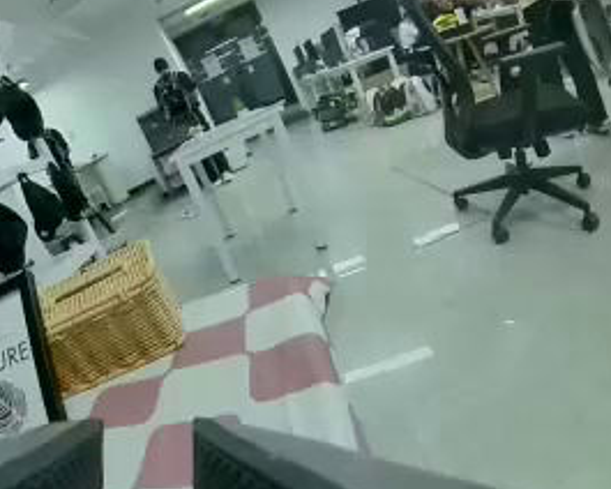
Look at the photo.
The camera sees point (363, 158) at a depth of 124 in.
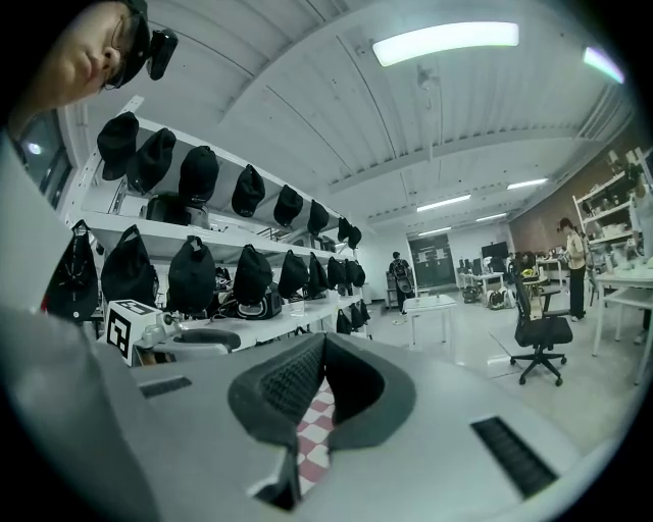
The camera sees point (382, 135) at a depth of 62 in.
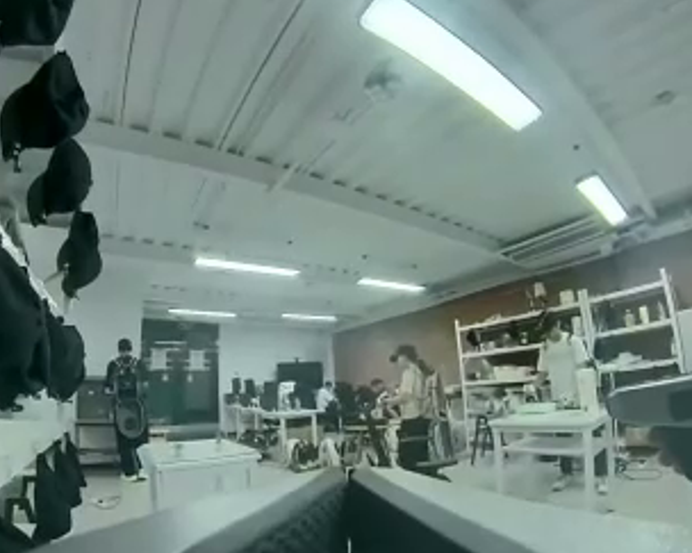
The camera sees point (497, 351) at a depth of 176 in.
